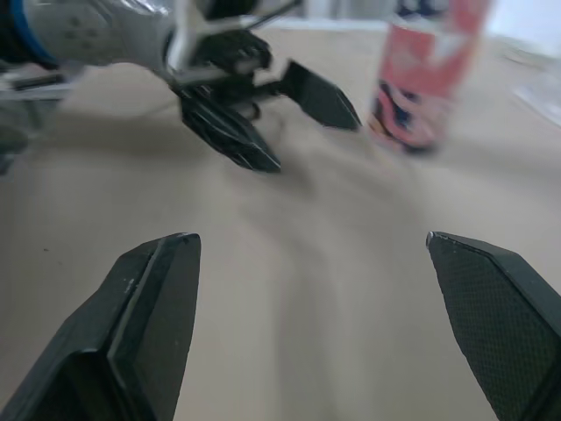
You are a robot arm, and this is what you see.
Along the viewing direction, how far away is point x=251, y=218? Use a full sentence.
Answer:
Measured from the camera, point x=251, y=218 is 20.6 cm away.
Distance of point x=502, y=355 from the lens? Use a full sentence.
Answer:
The distance from the camera to point x=502, y=355 comes out to 6.8 cm.
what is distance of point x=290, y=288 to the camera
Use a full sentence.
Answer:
The range from the camera to point x=290, y=288 is 16.7 cm.
